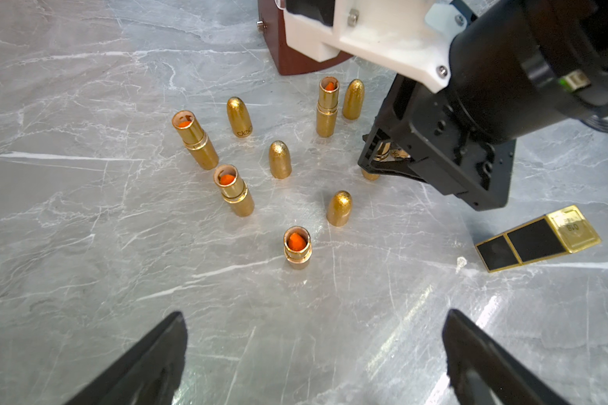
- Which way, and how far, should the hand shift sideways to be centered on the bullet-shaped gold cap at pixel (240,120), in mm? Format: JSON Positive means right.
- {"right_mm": -70}
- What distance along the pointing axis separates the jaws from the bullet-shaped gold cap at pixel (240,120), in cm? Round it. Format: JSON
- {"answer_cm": 17}
